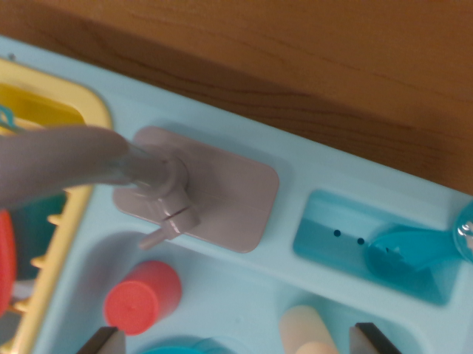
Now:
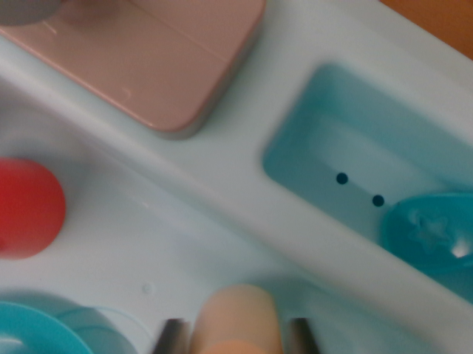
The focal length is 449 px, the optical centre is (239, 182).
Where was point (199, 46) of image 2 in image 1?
[253, 209]
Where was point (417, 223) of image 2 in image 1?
[385, 250]
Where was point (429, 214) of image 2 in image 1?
[390, 245]
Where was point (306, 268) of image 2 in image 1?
[328, 298]
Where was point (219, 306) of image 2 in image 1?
[287, 324]
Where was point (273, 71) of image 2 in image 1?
[288, 202]
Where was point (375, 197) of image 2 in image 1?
[358, 239]
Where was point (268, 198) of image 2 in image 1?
[302, 268]
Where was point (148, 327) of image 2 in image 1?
[245, 341]
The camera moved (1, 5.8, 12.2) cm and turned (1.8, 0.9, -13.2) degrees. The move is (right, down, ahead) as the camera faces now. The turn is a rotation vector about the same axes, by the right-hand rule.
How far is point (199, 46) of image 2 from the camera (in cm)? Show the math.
Same point in image 1: (253, 209)
Lens distortion: small
With the camera's turn undone = (253, 209) rotated by (-1.8, -0.9, 13.2) degrees = (238, 225)
Disparity in y = 225 - 46 = 179 px
Pixels from centre = 225 - 182 = 43 px
Depth = (focal length × move down - pixels from centre × move ahead) / disparity = (449 × 5.8 - 43 × 12.2) / 179 = (2604.2 - 524.6) / 179 = 2079.6 / 179 = 11.6 cm
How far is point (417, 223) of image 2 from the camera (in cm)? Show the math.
Same point in image 1: (385, 250)
Lens distortion: small
With the camera's turn undone = (385, 250) rotated by (-1.8, -0.9, 13.2) degrees = (357, 295)
Disparity in y = 295 - 223 = 72 px
Pixels from centre = 295 - 182 = 113 px
Depth = (focal length × move down - pixels from centre × move ahead) / disparity = (449 × 5.8 - 113 × 12.2) / 72 = (2604.2 - 1378.6) / 72 = 1225.6 / 72 = 17.0 cm
